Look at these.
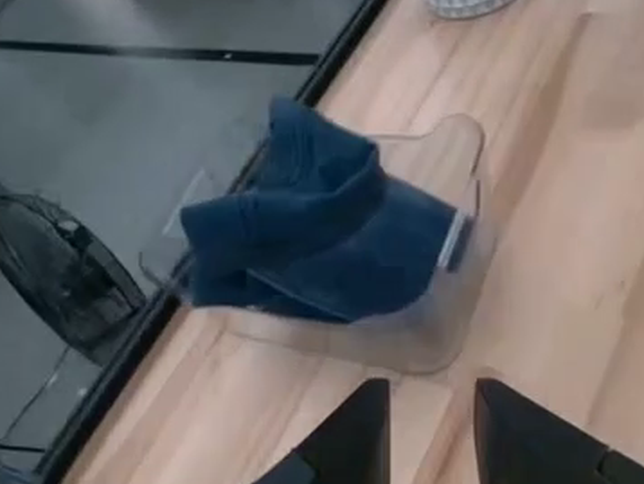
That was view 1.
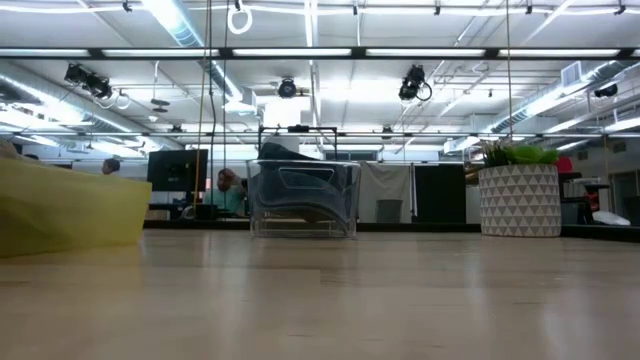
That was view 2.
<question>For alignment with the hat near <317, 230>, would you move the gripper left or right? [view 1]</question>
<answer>Left, as far as I can tell.</answer>
